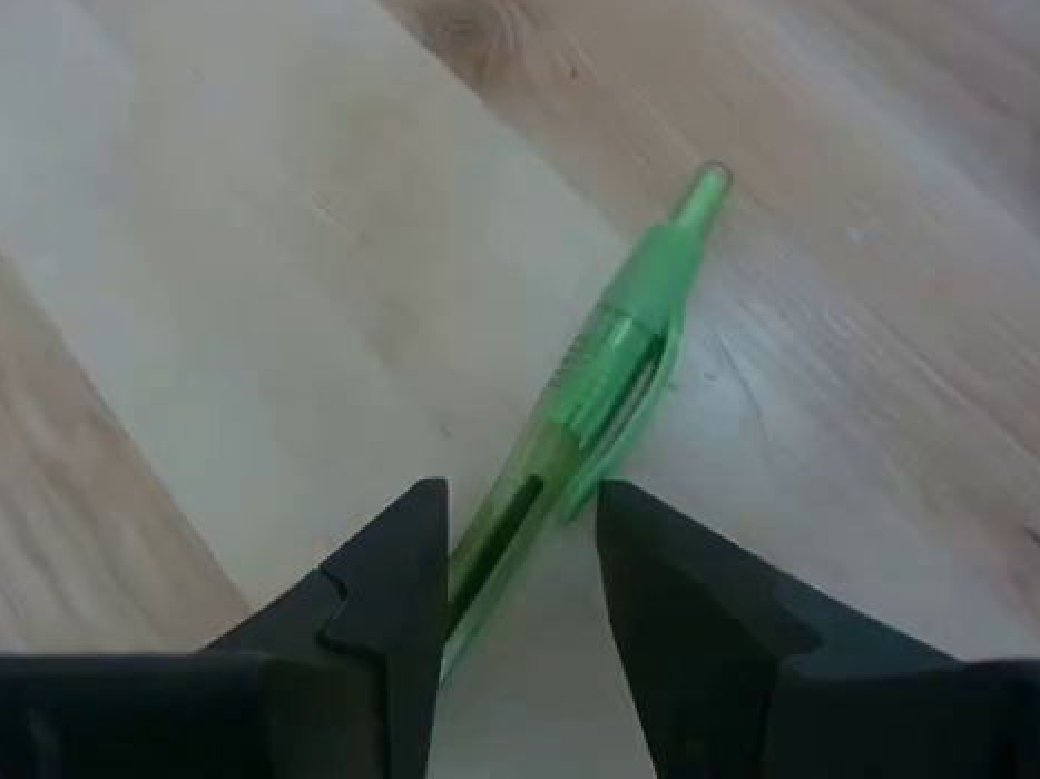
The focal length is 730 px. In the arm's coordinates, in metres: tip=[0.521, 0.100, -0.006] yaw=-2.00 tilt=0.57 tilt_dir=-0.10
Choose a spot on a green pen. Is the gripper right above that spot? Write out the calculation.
Green pen: pixel (584, 426)
Going straight down, the gripper lands at: (526, 505)
Offset right in the picture: about 0.009 m
Offset up in the picture: about 0.012 m
Picture right, in the arm's axes = (cos(yaw), sin(yaw)) = (cos(-2.00), sin(-2.00)) = (-0.416, -0.909)
Picture up, in the arm's axes = (-sin(yaw), cos(yaw)) = (0.909, -0.416)
Move = offset right * picture right + offset up * picture up = 0.009 * (-0.416, -0.909) + 0.012 * (0.909, -0.416) = (0.007, -0.013) m
Target = tip + move = (0.521, 0.100) + (0.007, -0.013) = (0.528, 0.087) m
Distance to move = sqrt(0.007^2 + (-0.013)^2) = 0.015 m
Lined up (within 0.02 m)? 0.015 < 0.02, so yes
